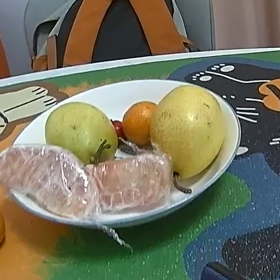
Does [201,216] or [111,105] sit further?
[111,105]

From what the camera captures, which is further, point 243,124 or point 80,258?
point 243,124

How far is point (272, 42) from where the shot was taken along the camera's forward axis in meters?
1.575

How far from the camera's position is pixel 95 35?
0.790 meters

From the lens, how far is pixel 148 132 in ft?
1.102

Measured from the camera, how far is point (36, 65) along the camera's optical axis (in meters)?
0.850

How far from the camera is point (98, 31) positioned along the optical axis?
793mm

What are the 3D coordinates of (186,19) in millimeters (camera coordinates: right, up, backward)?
(106, 260, -795)

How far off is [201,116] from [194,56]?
0.897ft

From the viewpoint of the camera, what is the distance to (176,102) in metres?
0.301

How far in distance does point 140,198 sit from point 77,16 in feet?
2.127

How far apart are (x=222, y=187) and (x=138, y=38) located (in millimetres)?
524

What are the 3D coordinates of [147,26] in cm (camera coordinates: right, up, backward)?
(2.1, 23.4, -76.7)

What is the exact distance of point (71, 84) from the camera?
53.2 centimetres

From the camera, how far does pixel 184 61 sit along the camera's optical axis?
0.530 metres

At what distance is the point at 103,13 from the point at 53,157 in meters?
0.601

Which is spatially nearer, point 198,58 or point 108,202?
point 108,202
